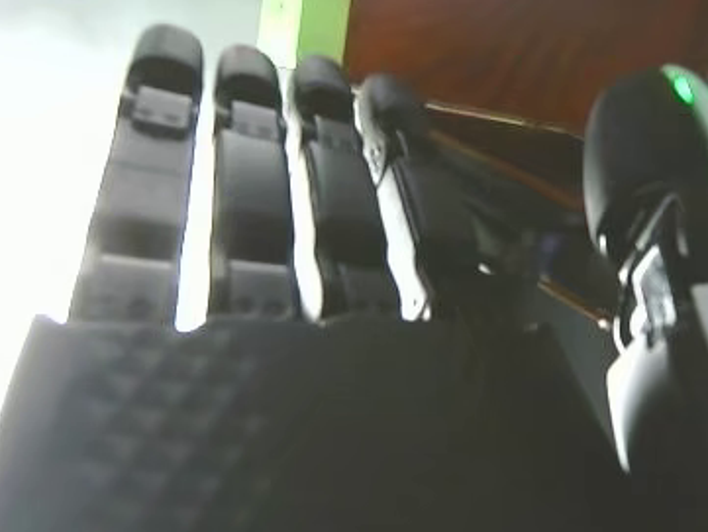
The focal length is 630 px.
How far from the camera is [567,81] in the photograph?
16.9 cm

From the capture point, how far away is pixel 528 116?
0.578ft

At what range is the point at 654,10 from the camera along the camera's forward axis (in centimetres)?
15.5

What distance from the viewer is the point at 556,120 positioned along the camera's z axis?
0.171m

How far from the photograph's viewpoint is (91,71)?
433 millimetres

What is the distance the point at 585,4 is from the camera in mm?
167

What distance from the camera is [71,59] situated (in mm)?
425
